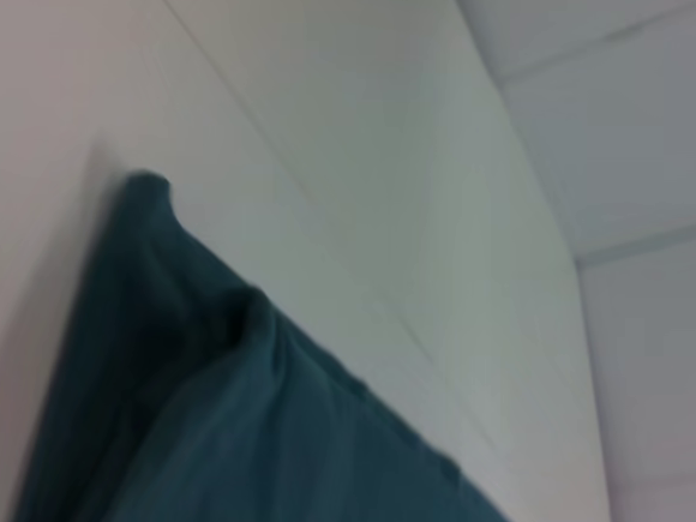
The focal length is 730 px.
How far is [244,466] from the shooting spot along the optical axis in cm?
27.9

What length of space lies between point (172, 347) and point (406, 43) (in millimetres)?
498

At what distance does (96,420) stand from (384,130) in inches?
15.24

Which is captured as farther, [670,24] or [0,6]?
[670,24]

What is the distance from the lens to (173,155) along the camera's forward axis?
0.314 meters

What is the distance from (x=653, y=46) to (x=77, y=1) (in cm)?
86.3

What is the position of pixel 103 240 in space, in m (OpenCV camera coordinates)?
(-0.087, -0.007, 0.262)

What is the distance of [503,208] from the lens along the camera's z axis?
2.870ft

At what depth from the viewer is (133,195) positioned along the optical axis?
0.274 m

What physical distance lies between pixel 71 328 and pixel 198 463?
0.210ft

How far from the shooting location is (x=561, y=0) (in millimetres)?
933

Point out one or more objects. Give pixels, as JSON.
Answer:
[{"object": "shirt", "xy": [214, 429]}]

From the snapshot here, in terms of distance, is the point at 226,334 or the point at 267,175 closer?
the point at 226,334

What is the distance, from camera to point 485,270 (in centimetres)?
72.5

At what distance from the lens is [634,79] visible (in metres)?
1.002

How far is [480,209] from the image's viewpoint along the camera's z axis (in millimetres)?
776

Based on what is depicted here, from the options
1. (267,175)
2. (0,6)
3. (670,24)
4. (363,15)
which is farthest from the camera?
(670,24)

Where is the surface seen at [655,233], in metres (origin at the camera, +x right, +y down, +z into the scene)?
(0.495, -0.044, 1.186)
